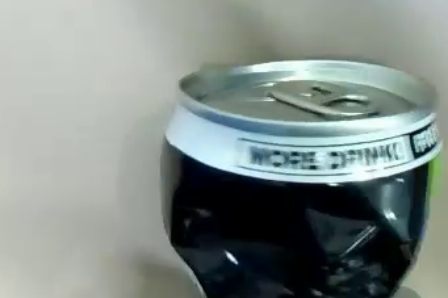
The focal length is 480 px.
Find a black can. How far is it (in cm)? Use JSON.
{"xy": [301, 200], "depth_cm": 8.5}
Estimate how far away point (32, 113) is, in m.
0.143
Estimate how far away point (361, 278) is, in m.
0.093
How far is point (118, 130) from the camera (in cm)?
14.5
